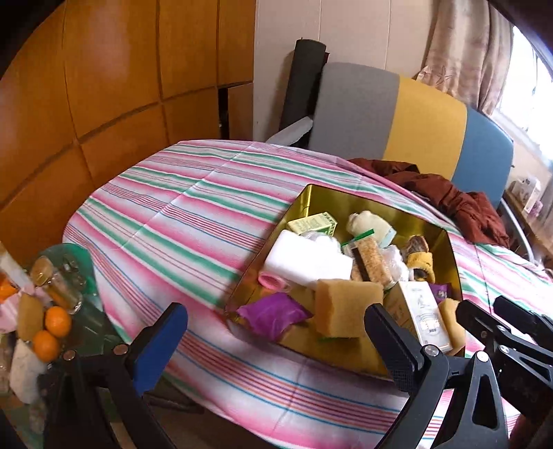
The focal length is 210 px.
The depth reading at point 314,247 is 25.2cm.
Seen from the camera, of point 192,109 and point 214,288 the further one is point 192,109.
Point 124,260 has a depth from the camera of 28.1cm.
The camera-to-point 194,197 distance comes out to 41.7cm.
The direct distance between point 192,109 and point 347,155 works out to 78.7cm.
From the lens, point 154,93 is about 56.5cm away.
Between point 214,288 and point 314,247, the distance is 14.0cm.
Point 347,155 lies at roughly 94.9cm from the camera.
